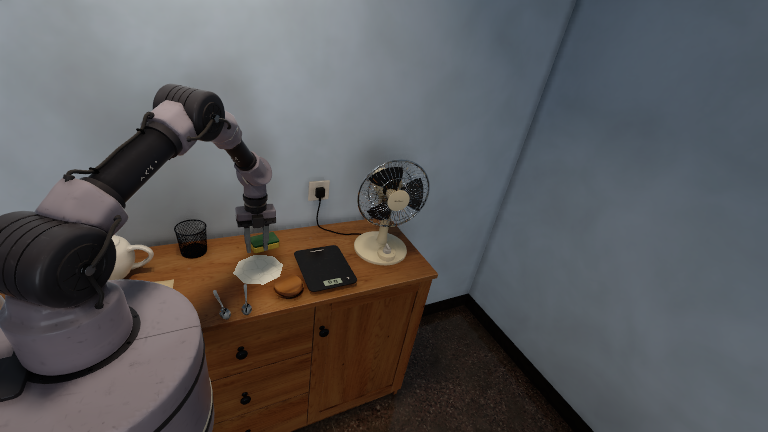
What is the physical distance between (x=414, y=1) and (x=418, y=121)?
1.392 ft

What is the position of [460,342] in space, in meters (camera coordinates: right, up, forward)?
(0.453, -0.749, 2.080)

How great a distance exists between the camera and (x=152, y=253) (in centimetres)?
107.4

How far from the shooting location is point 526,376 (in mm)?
1943

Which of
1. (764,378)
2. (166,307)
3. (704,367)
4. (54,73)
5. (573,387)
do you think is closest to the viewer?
(166,307)

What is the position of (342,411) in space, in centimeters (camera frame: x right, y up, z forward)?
(-19.1, -90.2, 162.1)

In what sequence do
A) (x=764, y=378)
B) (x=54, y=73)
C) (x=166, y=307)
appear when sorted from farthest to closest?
1. (x=764, y=378)
2. (x=54, y=73)
3. (x=166, y=307)

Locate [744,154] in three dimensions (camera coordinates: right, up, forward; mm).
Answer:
(1102, 188, 1074)

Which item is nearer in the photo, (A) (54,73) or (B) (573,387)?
(A) (54,73)

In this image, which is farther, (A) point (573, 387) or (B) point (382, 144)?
(A) point (573, 387)

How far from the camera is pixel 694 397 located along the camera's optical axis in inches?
49.61

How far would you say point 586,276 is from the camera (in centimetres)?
157.3

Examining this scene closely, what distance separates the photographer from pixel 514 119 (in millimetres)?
1677

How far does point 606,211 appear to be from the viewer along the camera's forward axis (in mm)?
1463

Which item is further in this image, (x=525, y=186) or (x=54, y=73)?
(x=525, y=186)

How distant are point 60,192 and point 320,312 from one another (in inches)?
31.28

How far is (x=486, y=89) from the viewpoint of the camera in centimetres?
151.0

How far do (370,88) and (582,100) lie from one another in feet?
3.033

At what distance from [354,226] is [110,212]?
103.6 cm

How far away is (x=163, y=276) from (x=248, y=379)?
1.425 ft

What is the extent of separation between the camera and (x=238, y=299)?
106.6 centimetres

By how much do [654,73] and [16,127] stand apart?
6.453 feet

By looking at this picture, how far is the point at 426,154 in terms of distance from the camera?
1.551 metres
